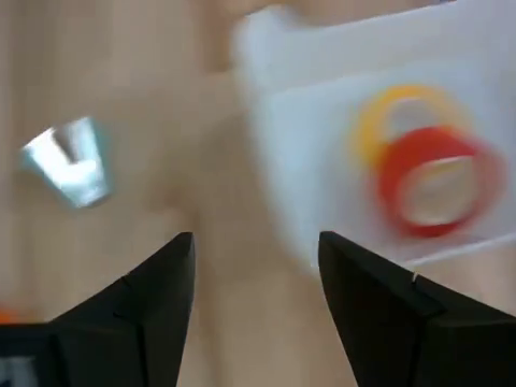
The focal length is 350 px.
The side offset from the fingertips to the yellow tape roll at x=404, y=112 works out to 4 inches right.
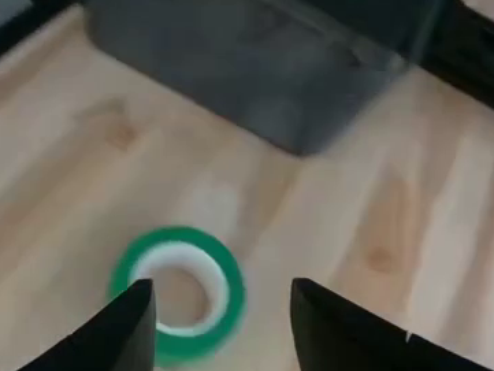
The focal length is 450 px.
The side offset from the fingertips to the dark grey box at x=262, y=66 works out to 1 inch right.
